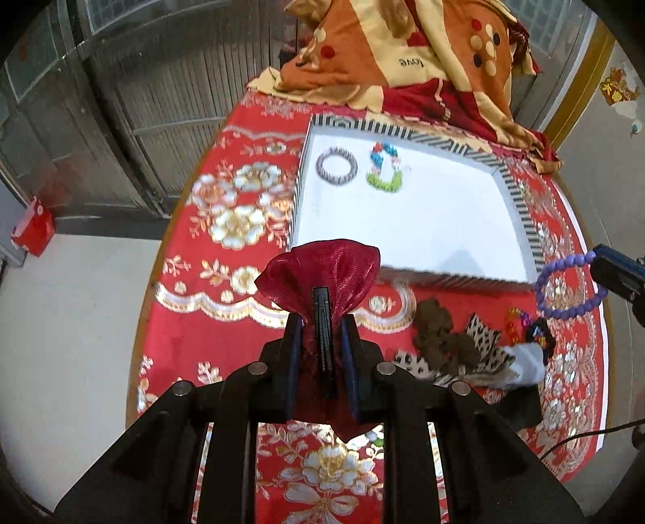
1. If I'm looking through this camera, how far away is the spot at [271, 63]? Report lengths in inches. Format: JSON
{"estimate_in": 21}
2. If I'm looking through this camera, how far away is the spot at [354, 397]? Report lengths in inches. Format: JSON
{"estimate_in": 3}
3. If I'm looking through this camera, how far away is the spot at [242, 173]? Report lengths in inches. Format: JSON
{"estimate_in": 12}
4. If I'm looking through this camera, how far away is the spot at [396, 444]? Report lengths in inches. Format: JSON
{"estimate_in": 2}
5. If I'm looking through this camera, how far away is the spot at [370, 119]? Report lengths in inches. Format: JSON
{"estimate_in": 15}
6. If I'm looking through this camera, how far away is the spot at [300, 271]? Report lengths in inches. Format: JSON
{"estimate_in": 5}
